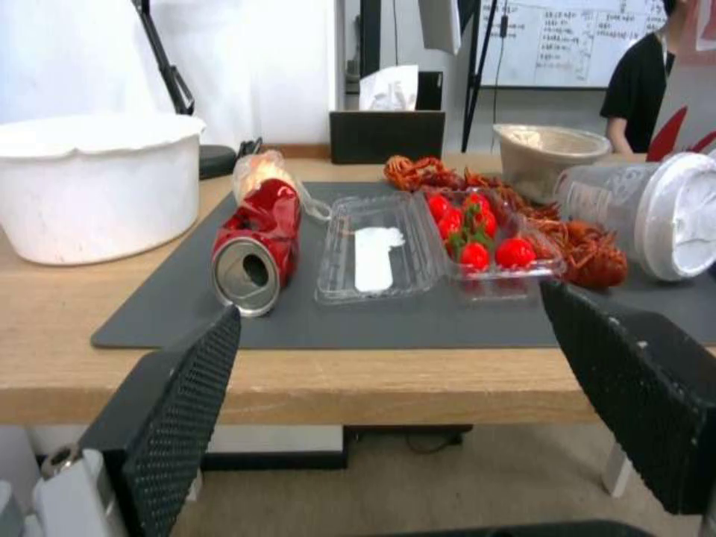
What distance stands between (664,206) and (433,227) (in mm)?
196

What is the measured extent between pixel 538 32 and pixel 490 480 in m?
2.349

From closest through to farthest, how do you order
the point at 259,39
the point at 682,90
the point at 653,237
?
1. the point at 653,237
2. the point at 682,90
3. the point at 259,39

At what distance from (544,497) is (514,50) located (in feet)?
7.448

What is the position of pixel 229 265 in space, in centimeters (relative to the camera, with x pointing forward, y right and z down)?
(28.0, -9.9, -0.3)

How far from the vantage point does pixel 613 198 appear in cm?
36.1

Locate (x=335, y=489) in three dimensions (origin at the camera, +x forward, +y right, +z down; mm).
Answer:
(1124, -68, 506)

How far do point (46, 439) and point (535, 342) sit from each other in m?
1.419

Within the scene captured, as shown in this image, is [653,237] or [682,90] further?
[682,90]

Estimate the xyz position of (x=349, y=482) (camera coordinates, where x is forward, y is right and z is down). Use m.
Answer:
(1.142, -0.026, 0.498)

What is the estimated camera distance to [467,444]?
4.113 ft

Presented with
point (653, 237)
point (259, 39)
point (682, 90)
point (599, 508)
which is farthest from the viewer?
point (599, 508)

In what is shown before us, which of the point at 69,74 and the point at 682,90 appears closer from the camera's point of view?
the point at 682,90

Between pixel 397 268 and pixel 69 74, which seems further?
pixel 69 74

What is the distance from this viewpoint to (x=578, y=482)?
113.5cm

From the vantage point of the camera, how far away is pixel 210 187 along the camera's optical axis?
0.628m

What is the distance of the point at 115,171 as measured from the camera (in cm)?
35.0

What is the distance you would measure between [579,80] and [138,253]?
10.026 ft

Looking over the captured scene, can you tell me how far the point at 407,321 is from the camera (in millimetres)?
288

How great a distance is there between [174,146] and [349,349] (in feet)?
0.888

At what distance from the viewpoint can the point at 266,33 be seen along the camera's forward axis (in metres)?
0.742

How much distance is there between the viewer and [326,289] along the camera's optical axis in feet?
1.037

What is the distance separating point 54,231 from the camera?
14.01 inches
